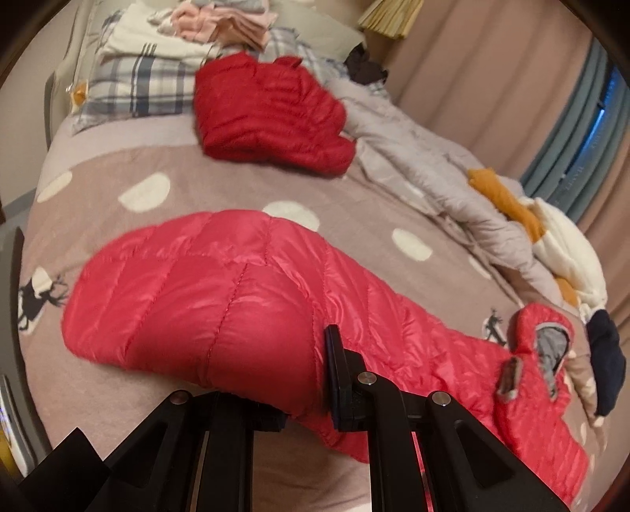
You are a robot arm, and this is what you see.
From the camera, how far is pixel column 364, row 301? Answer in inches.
Roughly 5.8 in.
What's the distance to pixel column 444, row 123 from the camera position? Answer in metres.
It's roughly 1.007 m from the lens.
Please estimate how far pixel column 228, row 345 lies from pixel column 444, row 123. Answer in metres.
Around 1.448 m, point to point.
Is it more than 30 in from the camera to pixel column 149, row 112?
no
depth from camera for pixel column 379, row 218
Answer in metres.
Roughly 0.354 m from the viewpoint.
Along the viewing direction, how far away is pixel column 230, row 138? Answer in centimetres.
That's 28.9 cm.
